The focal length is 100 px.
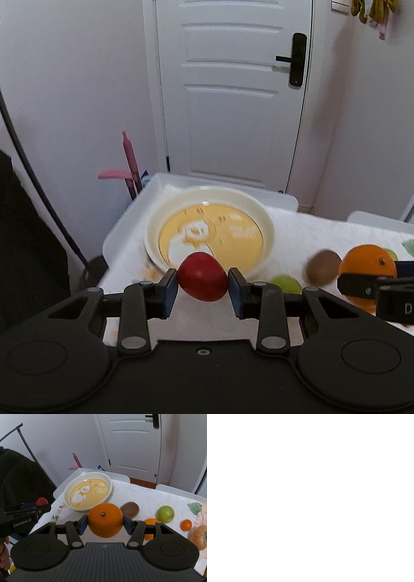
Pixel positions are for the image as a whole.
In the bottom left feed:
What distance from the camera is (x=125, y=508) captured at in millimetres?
271

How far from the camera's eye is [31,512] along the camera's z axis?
111 millimetres

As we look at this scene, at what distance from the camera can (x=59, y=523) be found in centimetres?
31.9

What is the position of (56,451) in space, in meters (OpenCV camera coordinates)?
(-0.451, -0.392, 0.761)

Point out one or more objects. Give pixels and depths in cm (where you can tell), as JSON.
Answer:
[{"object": "brown kiwi", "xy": [130, 509], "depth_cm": 26.4}, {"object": "bagel-like bun", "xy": [198, 536]}, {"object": "green apple", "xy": [165, 513], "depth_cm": 21.5}, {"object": "red fruit", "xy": [41, 501], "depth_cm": 17.5}, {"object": "small tangerine", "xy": [186, 524]}, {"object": "plate", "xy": [67, 492], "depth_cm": 38.6}]

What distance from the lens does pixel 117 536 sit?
25.1 centimetres

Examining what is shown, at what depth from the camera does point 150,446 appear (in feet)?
3.079

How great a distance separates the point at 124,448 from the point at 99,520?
1242mm

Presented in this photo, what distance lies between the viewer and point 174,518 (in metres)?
0.236

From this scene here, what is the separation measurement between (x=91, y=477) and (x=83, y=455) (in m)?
0.777

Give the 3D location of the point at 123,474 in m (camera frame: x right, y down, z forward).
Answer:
(0.301, -0.318, 1.522)

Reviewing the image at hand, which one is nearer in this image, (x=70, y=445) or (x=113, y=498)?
(x=113, y=498)

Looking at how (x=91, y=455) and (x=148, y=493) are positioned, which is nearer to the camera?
(x=148, y=493)

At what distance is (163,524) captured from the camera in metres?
0.079

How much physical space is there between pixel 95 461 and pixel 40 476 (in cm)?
83.1

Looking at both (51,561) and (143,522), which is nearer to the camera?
(51,561)

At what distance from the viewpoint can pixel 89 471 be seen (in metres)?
0.452

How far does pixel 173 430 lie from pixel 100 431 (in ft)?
2.996
